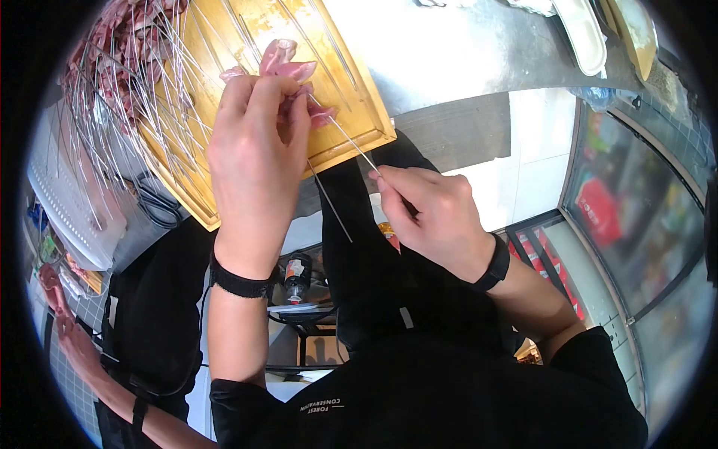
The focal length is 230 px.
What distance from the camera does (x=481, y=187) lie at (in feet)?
4.143

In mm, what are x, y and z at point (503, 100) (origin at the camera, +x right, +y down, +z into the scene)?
(648, -640, 871)

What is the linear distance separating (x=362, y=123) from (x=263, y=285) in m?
0.169

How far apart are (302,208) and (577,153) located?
178.2 centimetres

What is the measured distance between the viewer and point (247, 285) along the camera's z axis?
16.3cm

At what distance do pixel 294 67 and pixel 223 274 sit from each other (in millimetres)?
177

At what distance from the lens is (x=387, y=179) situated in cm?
19.7

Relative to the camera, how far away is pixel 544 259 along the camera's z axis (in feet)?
4.378

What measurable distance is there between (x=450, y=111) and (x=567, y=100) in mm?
826

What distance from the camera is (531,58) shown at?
0.503ft

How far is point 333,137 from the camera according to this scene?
203mm

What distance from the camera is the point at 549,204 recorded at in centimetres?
140.5

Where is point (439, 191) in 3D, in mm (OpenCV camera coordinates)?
(50, -29, 168)

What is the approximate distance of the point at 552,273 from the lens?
1.245 metres

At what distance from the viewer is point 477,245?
0.200 m

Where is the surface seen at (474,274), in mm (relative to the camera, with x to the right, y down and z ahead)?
(104, 46, 216)

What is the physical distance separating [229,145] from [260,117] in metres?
0.024

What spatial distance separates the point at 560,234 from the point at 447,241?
73.58 inches
